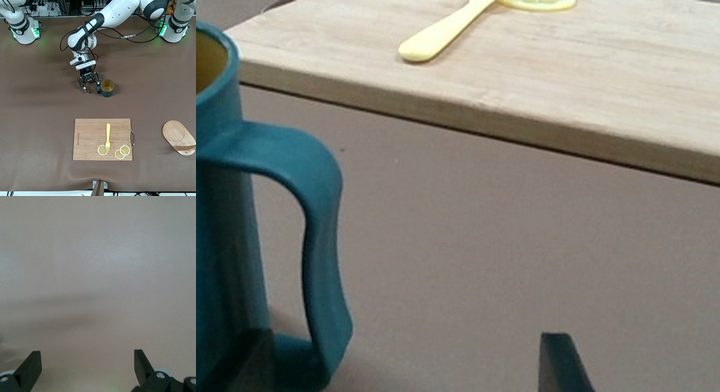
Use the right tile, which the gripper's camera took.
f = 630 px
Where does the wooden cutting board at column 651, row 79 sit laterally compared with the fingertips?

12.4 centimeters to the right

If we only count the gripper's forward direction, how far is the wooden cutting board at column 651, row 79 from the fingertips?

18.9 centimeters

